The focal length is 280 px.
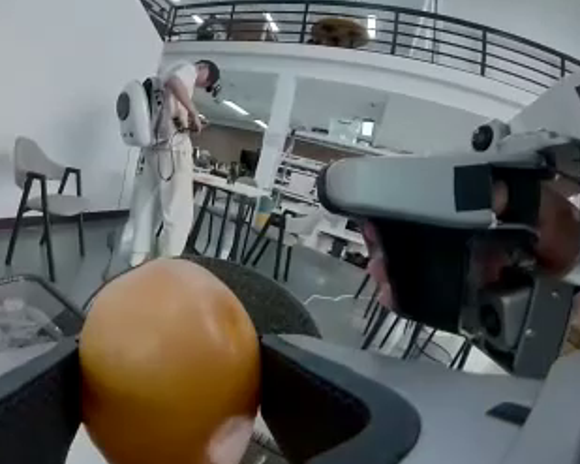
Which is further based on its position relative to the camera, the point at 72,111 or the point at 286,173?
the point at 286,173

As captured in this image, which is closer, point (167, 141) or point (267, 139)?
point (167, 141)

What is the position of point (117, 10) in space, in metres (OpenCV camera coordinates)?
(-1.242, -1.861, 1.612)

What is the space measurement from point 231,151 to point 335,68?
491.8cm

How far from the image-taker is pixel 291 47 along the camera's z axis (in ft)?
11.78

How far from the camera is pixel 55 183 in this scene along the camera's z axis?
5.333 feet

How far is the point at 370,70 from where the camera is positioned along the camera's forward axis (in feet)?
11.66

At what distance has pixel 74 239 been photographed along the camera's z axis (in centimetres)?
170.6

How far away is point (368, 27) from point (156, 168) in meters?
4.18

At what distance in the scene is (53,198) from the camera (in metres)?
1.23

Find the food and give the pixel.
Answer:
(169, 374)

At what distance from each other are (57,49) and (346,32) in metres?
4.03

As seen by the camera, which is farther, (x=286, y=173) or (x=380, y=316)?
(x=286, y=173)

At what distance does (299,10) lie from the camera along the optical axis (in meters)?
4.01

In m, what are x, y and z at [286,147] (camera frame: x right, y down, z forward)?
(-0.015, -1.267, 4.321)

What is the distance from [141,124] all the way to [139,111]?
79mm

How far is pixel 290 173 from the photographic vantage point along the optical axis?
426.3 centimetres

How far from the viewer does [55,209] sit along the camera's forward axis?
1.13 m
